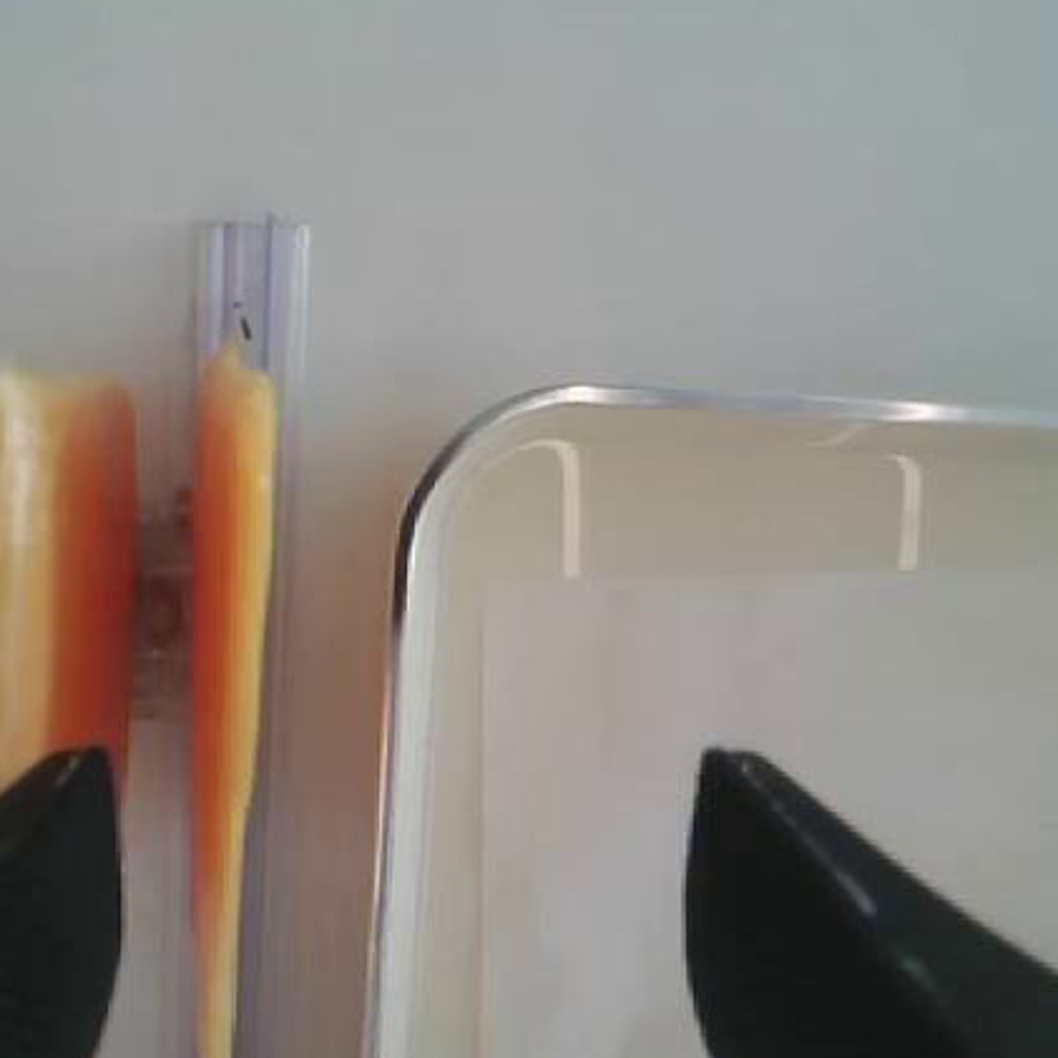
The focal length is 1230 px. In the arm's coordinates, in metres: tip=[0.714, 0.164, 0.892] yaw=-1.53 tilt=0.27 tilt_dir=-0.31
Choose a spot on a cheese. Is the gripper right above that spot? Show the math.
Cheese: pixel (51, 571)
Where the gripper would land: (344, 600)
Offset right in the image ~ -0.035 m
Offset up in the image ~ 0.021 m
Image right, in the arm's axes = (cos(yaw), sin(yaw)) = (cos(-1.53), sin(-1.53)) = (0.041, -0.999)
Image up, in the arm's axes = (-sin(yaw), cos(yaw)) = (0.999, 0.041)
Move = offset right * image right + offset up * image up = -0.035 * (0.041, -0.999) + 0.021 * (0.999, 0.041) = (0.020, 0.036) m
Goal = tip + move = (0.714, 0.164) + (0.020, 0.036) = (0.734, 0.200) m
Distance to move = sqrt(0.020**2 + 0.036**2) = 0.041 m
Lined up (within 0.02 m)? 0.041 >= 0.02, so no
